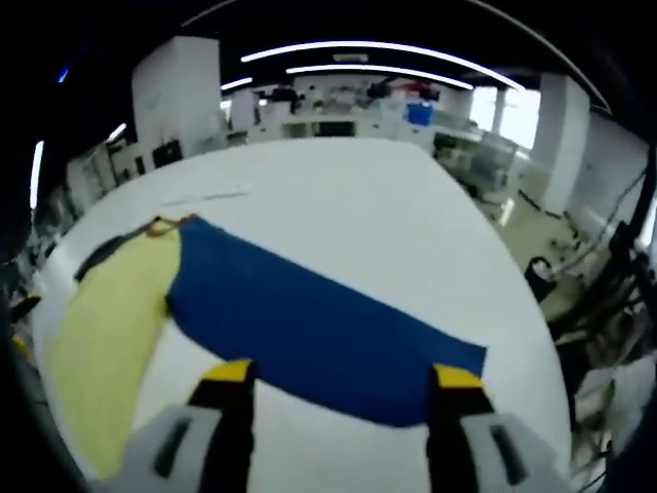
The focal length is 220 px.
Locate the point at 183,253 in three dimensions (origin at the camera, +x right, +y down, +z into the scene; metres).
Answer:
(-0.214, -0.019, 0.244)

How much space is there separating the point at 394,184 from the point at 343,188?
0.11m

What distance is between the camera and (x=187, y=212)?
0.35 metres

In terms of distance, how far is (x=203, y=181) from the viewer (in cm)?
49.1

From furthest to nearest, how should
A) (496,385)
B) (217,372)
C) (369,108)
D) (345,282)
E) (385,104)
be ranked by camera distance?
(369,108) > (385,104) > (345,282) > (496,385) > (217,372)

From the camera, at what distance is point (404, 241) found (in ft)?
0.84

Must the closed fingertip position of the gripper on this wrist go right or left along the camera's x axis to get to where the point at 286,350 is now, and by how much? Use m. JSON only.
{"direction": "left", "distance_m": 0.050}

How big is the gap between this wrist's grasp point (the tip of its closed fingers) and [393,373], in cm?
3.8

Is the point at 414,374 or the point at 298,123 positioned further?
the point at 298,123

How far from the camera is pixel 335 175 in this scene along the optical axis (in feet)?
1.44

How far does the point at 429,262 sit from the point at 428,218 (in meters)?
0.11

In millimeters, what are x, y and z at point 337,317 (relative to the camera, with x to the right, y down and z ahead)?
(0, 43, 176)

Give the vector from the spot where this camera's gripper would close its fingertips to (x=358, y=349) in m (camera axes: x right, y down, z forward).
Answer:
(0.005, 0.008, 0.027)

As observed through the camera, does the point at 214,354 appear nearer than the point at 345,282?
Yes

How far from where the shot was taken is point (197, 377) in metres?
0.13

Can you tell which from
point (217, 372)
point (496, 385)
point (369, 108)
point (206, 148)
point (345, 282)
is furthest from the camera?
point (369, 108)

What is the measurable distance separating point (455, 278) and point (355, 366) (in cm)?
14.3

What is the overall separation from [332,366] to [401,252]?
15.3 centimetres

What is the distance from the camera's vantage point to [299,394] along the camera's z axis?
0.13m

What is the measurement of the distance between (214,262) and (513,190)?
3.88 metres

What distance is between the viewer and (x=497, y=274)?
0.687ft

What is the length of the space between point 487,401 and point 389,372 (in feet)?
0.28

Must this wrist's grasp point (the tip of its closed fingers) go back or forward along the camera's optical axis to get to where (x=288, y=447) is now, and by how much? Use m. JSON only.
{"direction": "back", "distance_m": 0.026}

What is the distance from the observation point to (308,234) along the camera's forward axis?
0.888 ft

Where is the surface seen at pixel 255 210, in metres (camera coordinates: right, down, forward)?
(-0.135, -0.093, 0.329)

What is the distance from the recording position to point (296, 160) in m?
0.54

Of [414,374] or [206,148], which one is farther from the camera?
[206,148]
